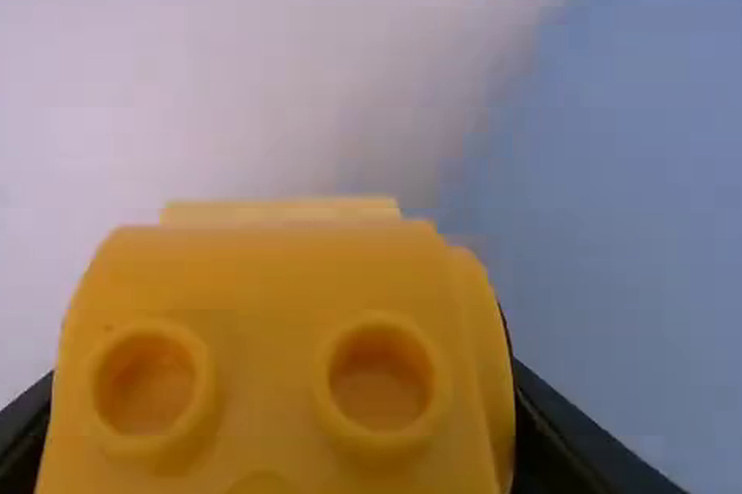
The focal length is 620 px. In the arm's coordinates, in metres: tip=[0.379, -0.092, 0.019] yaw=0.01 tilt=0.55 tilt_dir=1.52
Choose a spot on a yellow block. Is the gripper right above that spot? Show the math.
Yellow block: pixel (272, 460)
Where the gripper would land: (292, 392)
Gap right in the image ≈ -0.003 m
Gap up in the image ≈ 0.005 m, after correcting for the viewing angle (in raw pixels, the point is below the landing spot)
Image right, in the arm's axes = (cos(yaw), sin(yaw)) = (cos(0.01), sin(0.01)) = (1.000, 0.010)
Image up, in the arm's axes = (-sin(yaw), cos(yaw)) = (-0.010, 1.000)
Move = gap right × image right + gap up × image up = -0.003 × (1.000, 0.010) + 0.005 × (-0.010, 1.000) = (-0.003, 0.005) m
Goal = tip + move = (0.379, -0.092) + (-0.003, 0.005) = (0.376, -0.087) m
Distance to move = √((-0.003)² + 0.005²) = 0.006 m
Lined up (within 0.02 m)? 0.006 < 0.02, so yes
